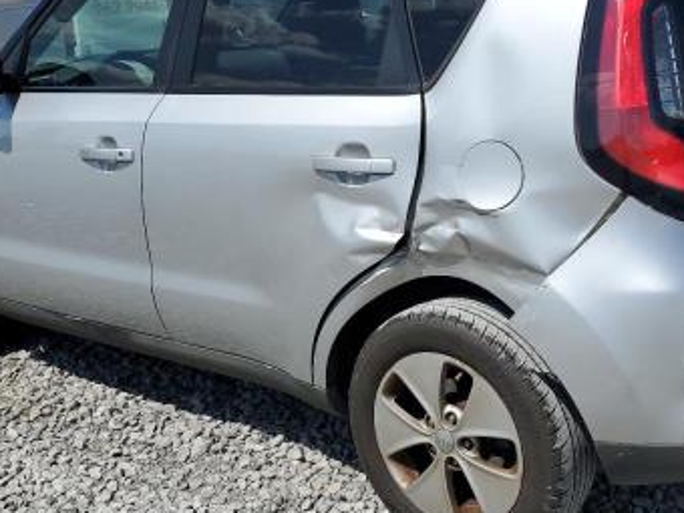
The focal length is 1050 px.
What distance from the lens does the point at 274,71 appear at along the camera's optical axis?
10.3 feet

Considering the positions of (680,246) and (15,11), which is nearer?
(680,246)

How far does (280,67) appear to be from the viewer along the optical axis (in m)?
3.14

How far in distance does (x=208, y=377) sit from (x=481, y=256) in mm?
1948

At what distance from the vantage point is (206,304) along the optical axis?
3.36m

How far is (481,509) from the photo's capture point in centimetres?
285

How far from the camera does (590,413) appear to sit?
102 inches

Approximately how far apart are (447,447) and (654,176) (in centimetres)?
93

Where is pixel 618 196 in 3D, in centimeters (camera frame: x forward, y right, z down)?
(247, 66, -14)

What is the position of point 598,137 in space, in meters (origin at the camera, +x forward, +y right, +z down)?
(2.47, 0.61, -0.28)

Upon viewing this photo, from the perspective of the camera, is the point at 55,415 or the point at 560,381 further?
the point at 55,415

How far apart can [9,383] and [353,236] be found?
2.15 meters

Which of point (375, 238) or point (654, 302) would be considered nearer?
point (654, 302)

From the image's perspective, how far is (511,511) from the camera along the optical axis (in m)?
2.76

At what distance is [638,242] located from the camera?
245 centimetres

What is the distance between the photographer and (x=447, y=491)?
2.91m

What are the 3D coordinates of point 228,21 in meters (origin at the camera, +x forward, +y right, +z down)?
(3.30, -0.36, -0.74)

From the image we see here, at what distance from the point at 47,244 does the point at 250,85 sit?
3.72 ft

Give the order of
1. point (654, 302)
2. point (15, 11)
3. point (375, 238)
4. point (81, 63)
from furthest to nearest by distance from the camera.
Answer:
1. point (15, 11)
2. point (81, 63)
3. point (375, 238)
4. point (654, 302)

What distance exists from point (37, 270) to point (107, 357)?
0.81 m

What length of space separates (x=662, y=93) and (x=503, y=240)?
0.52m

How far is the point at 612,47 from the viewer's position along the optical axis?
96.9 inches

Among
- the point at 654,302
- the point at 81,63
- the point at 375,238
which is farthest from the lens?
the point at 81,63
